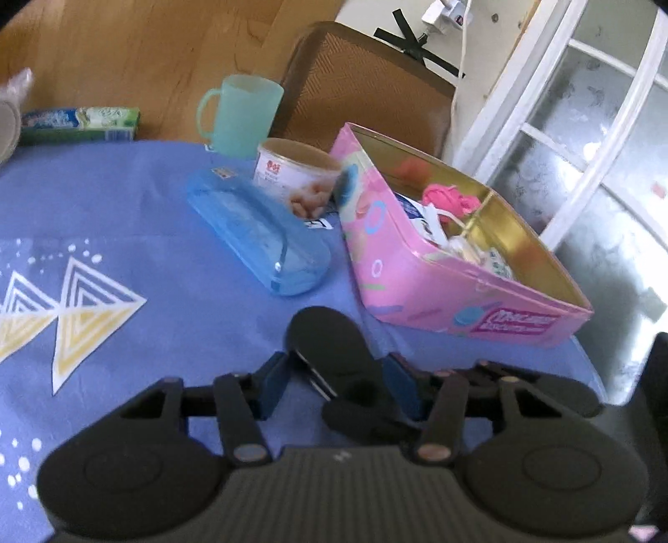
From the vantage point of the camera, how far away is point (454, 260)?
0.630 feet

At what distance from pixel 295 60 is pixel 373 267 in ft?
1.156

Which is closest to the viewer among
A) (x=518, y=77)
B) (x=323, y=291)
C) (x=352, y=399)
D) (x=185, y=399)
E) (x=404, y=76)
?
(x=185, y=399)

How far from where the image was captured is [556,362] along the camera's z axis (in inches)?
12.04

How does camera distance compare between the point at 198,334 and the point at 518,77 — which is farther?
the point at 518,77

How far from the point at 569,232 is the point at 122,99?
78.6 centimetres

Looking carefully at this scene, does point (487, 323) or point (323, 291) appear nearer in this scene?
point (323, 291)

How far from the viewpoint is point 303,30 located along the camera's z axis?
33.8 centimetres

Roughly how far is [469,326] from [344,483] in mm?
223

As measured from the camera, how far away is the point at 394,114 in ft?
1.581

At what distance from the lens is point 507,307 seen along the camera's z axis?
9.22 inches

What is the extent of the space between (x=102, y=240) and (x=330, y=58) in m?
0.400

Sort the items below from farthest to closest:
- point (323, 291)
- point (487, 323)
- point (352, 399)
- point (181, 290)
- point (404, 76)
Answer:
point (404, 76)
point (487, 323)
point (323, 291)
point (181, 290)
point (352, 399)

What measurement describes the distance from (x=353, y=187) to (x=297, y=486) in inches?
11.03

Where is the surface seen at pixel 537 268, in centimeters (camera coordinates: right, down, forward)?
(29.0, -2.6, 39.7)

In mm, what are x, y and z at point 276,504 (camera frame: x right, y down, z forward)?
(-12, 38, 44)

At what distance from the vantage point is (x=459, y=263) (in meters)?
0.194

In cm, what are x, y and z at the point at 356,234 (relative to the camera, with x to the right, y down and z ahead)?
(1.2, -4.4, 26.7)

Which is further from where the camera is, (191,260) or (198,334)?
(191,260)

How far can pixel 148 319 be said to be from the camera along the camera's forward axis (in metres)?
0.146

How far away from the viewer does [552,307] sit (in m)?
0.248

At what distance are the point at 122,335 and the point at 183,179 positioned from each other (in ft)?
0.623

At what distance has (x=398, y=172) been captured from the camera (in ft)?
1.540
